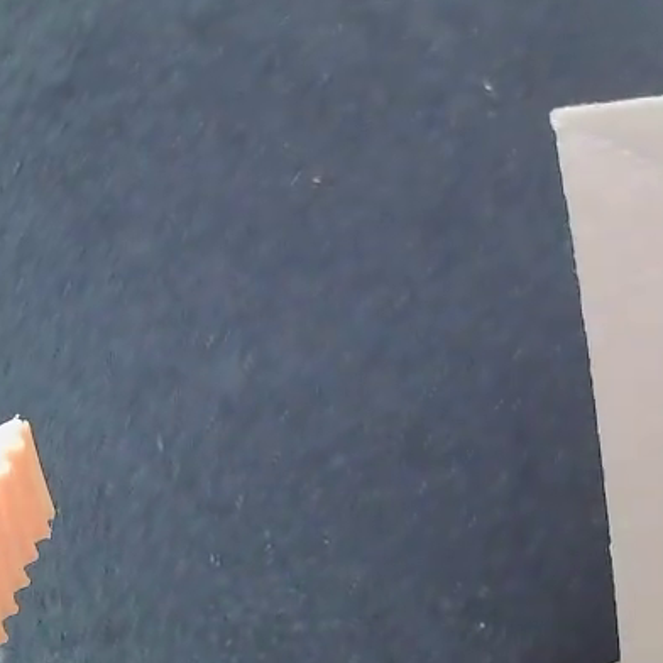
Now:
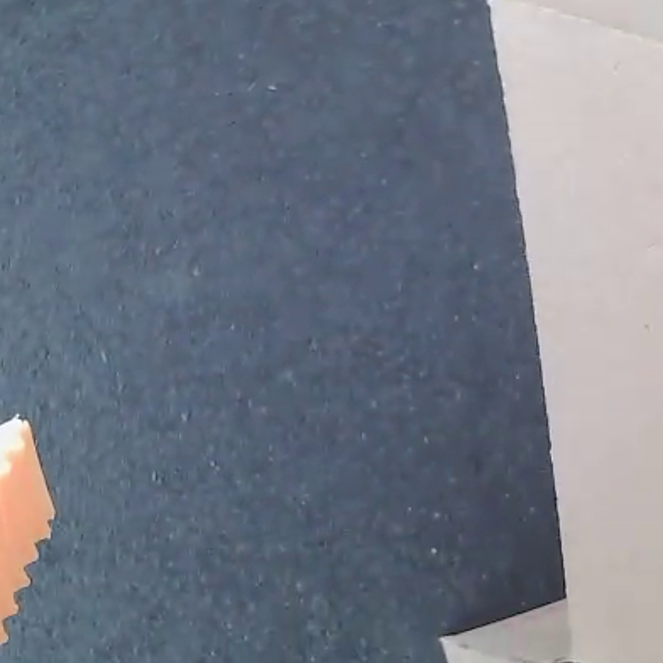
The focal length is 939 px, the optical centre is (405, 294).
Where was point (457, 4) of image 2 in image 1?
[492, 95]
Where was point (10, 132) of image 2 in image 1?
[59, 219]
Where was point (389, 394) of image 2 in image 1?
[438, 477]
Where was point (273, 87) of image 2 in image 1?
[317, 178]
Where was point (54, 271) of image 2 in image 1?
[108, 358]
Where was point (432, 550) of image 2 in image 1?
[480, 623]
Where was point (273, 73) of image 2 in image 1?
[317, 164]
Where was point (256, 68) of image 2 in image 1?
[300, 158]
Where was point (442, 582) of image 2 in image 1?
[489, 652]
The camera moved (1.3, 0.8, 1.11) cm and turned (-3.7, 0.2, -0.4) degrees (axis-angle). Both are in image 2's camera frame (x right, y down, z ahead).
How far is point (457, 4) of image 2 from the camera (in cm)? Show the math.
Same point in image 1: (492, 95)
Lens distortion: too large to triangulate
Depth ≈ 31.2 cm
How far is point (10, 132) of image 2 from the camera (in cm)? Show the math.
Same point in image 1: (59, 219)
Lens distortion: too large to triangulate
Depth ≈ 26.9 cm
